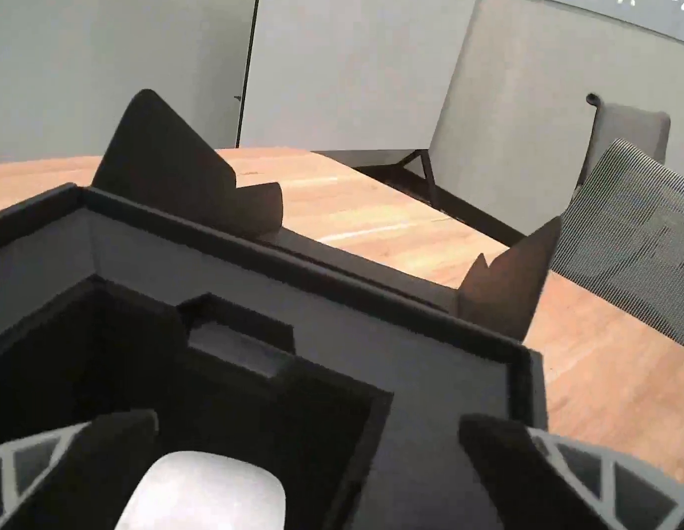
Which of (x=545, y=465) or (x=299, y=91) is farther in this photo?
(x=299, y=91)

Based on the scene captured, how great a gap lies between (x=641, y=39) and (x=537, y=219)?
0.944m

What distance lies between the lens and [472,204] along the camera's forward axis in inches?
108.77

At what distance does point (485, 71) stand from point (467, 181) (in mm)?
591

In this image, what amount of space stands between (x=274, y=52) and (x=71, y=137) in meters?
0.833

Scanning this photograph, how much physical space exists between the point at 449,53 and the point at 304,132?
2.969 feet

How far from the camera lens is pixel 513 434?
0.315 ft

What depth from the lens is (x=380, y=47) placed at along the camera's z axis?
2.123 meters

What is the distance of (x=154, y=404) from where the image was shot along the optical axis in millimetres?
194

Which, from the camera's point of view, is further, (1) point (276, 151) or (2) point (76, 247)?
(1) point (276, 151)

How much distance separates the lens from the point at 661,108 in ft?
6.517

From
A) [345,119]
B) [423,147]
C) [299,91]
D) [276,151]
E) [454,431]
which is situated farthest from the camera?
[423,147]

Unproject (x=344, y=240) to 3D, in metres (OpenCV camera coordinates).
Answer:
(0.005, -0.032, 0.588)

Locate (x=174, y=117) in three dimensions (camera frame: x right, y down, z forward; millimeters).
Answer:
(-97, -87, 274)

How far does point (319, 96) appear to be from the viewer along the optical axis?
80.59 inches

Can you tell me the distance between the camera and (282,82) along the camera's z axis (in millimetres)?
1901

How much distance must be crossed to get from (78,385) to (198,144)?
17.5cm

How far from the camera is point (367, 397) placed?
158mm

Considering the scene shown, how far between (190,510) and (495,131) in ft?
8.875

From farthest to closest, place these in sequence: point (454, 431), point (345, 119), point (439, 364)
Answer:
point (345, 119) → point (439, 364) → point (454, 431)

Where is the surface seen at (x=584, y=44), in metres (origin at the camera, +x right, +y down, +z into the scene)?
(1.123, -1.023, 2.171)

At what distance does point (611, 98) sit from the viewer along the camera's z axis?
2.135 m

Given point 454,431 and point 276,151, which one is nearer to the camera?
point 454,431
